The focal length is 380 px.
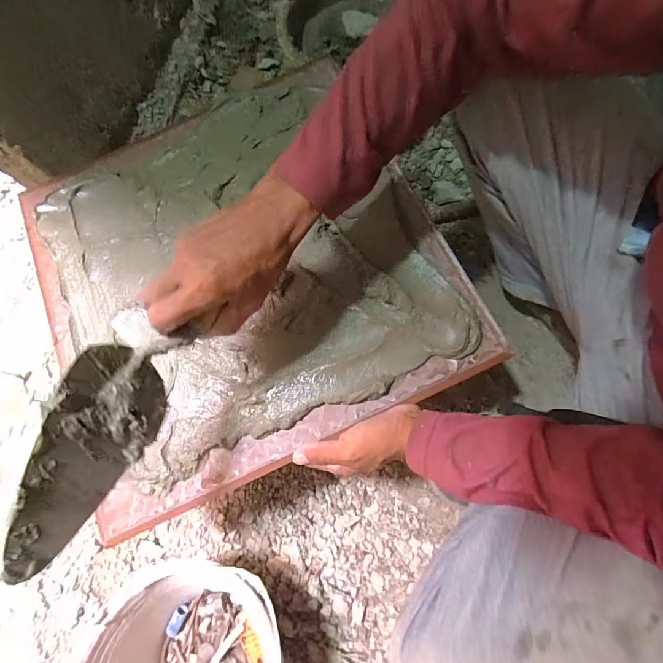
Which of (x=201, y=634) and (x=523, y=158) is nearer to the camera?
(x=523, y=158)

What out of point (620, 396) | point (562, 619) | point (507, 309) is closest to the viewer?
point (562, 619)

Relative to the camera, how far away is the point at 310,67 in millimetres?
542

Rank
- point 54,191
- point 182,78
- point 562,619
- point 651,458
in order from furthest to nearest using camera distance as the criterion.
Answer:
point 182,78 → point 54,191 → point 651,458 → point 562,619

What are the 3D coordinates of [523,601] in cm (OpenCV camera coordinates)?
(13.4, 19.0, 26.9)

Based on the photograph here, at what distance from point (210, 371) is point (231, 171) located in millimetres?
271

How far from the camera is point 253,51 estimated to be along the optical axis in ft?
2.832

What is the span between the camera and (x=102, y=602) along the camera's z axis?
1.863 feet

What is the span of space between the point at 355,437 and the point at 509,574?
0.531ft

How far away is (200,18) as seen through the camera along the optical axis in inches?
31.54

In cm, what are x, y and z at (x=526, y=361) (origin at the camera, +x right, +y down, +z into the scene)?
(32.9, 5.0, 64.4)

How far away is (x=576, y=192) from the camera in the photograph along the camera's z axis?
38.4 centimetres

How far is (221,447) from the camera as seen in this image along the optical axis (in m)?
0.420

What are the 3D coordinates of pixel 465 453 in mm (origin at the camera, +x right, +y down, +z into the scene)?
(124, 112, 352)

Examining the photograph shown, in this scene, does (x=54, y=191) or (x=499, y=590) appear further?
(x=54, y=191)

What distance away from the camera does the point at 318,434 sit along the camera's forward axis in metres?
0.416

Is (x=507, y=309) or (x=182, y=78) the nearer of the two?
(x=507, y=309)

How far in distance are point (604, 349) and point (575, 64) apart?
275 millimetres

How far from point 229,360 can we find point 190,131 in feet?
1.104

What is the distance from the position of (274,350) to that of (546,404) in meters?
0.485

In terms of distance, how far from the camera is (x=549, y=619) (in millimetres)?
262

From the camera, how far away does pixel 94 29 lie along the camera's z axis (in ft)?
2.015

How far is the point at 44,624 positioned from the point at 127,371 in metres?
0.542
